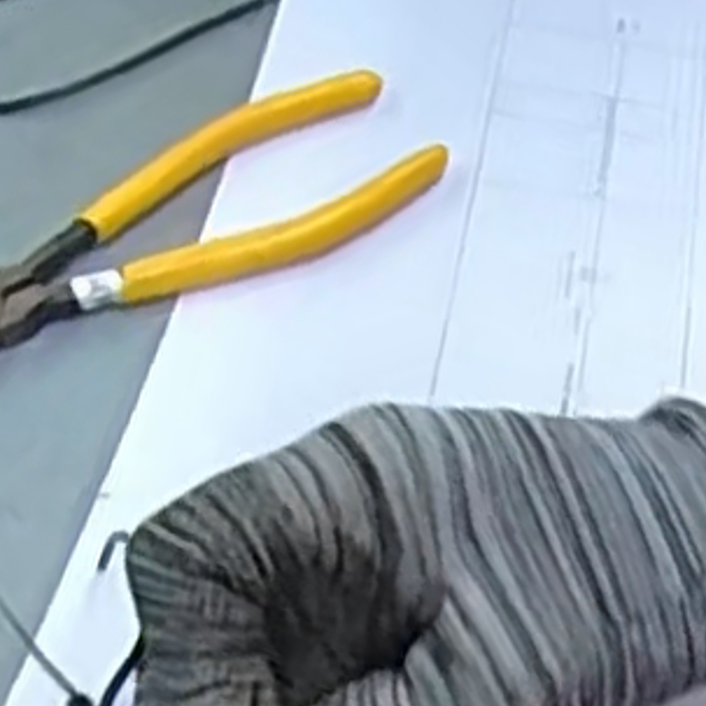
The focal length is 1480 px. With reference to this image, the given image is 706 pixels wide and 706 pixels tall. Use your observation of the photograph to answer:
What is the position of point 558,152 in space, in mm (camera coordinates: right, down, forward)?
(62, -60, 441)

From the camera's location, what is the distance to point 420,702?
25.9 centimetres

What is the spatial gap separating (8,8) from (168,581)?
0.868ft

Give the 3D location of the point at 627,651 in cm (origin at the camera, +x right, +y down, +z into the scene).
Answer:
(4.9, 5.3, 26.5)

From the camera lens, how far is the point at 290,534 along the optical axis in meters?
0.267

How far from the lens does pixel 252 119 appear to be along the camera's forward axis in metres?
0.437

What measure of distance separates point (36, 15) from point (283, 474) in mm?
253

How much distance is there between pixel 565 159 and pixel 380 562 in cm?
20.0

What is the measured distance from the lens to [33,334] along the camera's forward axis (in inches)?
15.70

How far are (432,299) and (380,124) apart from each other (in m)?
0.067

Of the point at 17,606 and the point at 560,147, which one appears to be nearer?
the point at 17,606

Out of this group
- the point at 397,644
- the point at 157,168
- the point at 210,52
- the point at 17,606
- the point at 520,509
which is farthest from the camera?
the point at 210,52

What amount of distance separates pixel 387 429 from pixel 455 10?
0.749 feet

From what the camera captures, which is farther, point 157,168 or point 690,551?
point 157,168

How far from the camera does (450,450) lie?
27.6cm

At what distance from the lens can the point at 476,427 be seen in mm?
282

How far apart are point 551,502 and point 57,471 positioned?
0.151m

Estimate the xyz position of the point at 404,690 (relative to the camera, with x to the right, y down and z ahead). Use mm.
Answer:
(9, 58, 260)

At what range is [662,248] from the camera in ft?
1.380

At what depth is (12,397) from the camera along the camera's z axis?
0.391 metres

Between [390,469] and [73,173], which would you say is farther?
[73,173]

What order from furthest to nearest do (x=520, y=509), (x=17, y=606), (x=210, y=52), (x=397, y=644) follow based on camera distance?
(x=210, y=52), (x=17, y=606), (x=397, y=644), (x=520, y=509)

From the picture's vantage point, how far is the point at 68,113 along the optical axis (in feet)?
1.494
